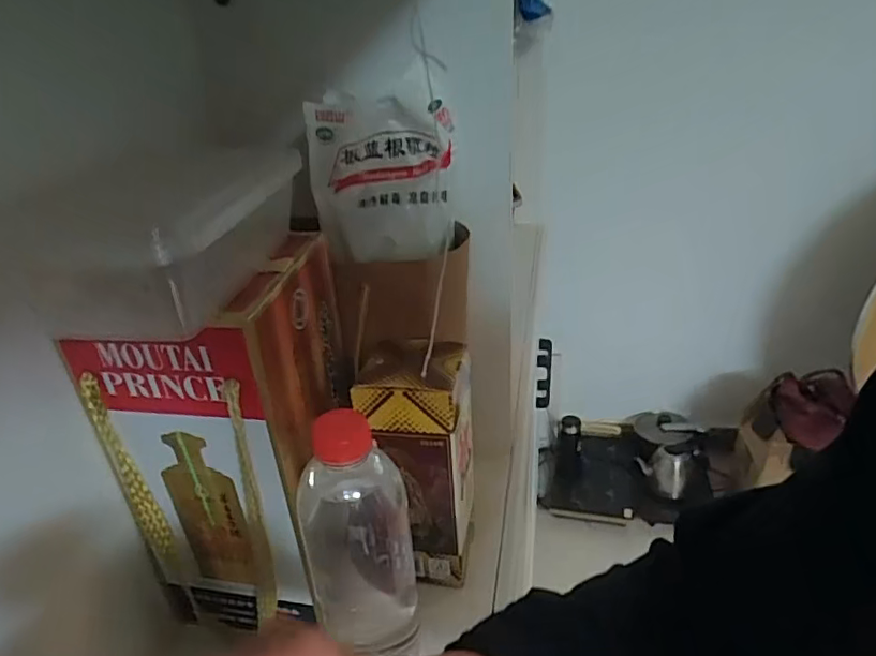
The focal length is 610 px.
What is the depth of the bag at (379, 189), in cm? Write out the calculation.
Edges: (379, 98), (379, 262)
True span ≈ 13.7 cm
Span in pixels = 262 - 98 = 164 px
Distance = focal length * true span / span in pixels = 610 * 13.7 / 164 = 51.0 cm
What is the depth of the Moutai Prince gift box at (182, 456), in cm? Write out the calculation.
Edges: (293, 232), (293, 615)
True span ≈ 31.8 cm
Span in pixels = 615 - 232 = 383 px
Distance = focal length * true span / span in pixels = 610 * 31.8 / 383 = 50.6 cm
